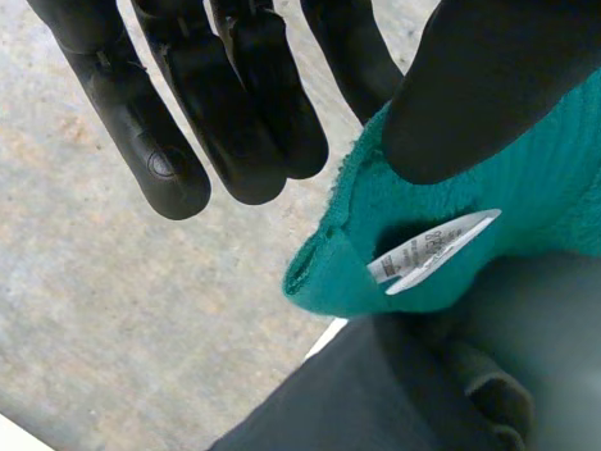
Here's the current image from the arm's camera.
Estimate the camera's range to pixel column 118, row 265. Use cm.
Approximately 63.3 cm
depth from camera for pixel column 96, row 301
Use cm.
Approximately 63.3 cm
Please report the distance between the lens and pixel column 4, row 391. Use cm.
Approximately 62.5 cm
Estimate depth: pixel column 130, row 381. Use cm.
Approximately 64.7 cm
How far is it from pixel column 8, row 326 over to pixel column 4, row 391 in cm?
Approximately 8.1 cm
